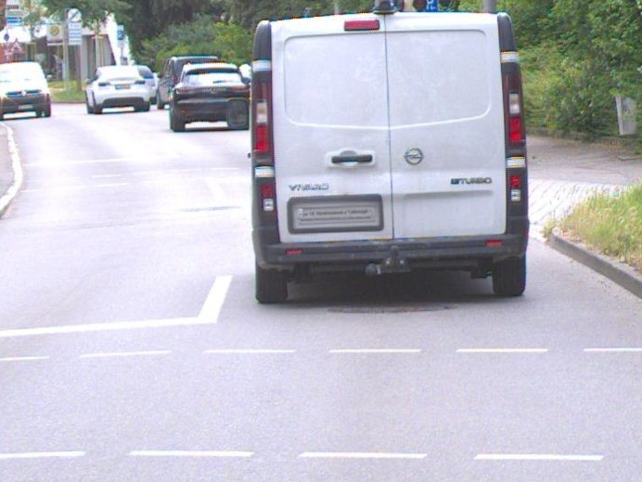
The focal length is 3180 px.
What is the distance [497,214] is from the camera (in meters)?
20.4

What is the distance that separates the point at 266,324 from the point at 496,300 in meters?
2.17

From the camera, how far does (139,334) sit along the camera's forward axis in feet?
64.5

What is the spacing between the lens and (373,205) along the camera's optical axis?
66.9 ft

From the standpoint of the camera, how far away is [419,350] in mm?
17463

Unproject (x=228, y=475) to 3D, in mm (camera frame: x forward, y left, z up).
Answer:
(12306, 353, -892)

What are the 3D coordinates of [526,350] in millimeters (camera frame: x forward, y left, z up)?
(17335, -1122, -593)

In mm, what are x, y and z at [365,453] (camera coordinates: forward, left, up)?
(12984, -182, -859)

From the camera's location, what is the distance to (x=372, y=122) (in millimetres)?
20418

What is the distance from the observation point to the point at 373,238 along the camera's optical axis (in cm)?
2043

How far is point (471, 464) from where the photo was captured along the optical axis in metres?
12.4

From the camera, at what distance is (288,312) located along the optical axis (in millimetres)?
20807

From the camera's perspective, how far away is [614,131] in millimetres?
57158
